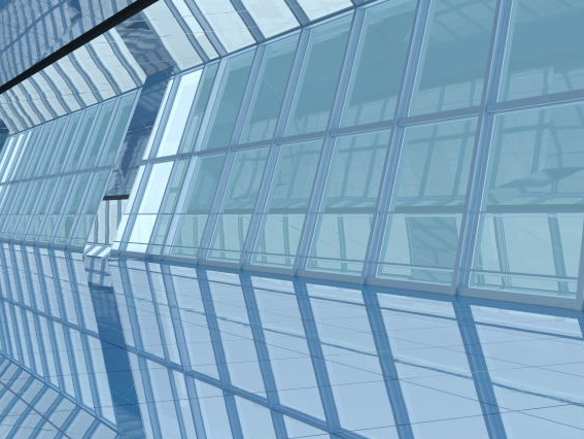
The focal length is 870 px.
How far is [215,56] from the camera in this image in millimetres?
20123

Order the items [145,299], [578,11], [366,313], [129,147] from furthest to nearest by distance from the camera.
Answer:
[578,11], [129,147], [145,299], [366,313]

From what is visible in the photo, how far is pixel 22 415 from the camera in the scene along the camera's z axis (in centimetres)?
452

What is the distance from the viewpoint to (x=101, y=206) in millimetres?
21876

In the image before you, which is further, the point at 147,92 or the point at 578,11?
the point at 578,11

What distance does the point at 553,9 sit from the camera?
48403 mm

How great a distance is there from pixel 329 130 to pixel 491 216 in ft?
103

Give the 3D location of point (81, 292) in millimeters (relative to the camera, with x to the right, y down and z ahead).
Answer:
(-2551, 818, 11489)

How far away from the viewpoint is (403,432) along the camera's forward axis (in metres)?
4.24

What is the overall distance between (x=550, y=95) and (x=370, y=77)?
106 feet

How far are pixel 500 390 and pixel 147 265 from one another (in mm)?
13176

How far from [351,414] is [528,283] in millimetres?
42984

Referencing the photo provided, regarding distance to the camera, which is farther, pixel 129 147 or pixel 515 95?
pixel 515 95

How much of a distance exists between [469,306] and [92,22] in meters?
6.61

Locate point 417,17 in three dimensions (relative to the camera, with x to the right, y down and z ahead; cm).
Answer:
(199, -304, 1359)

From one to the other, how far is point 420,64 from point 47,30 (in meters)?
32.6

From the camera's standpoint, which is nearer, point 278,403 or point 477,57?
point 278,403

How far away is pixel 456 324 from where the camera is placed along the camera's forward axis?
8.31 meters

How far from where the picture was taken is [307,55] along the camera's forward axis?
42.1 m

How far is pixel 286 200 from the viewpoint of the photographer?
3933 cm

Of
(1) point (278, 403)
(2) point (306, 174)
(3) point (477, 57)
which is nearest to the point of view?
(1) point (278, 403)

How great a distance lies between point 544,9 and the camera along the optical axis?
4819cm

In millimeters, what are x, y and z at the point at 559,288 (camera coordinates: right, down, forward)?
(13226, 3097, 47015)
